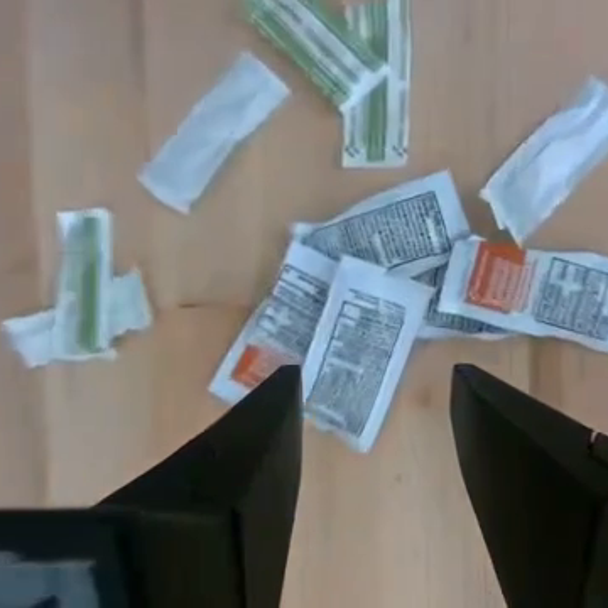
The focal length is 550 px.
Relative to the end effector, the white printed sachet at (548, 294) falls on the right.
The axial distance from the jaws to the white printed sachet at (548, 294) is 0.071 meters.
